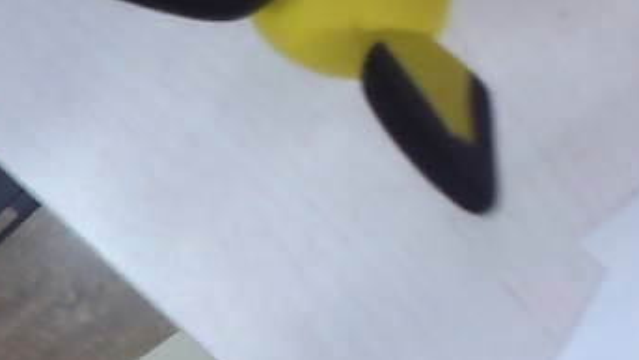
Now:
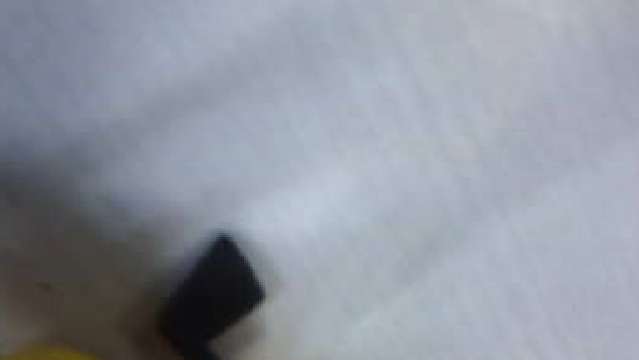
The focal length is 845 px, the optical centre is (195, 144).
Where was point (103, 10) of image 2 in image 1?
out of view
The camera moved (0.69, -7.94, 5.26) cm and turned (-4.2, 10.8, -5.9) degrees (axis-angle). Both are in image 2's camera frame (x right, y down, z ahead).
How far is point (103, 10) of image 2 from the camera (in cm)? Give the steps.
Match in image 1: out of view, so can't triangulate
Estimated depth ~ 9.0 cm
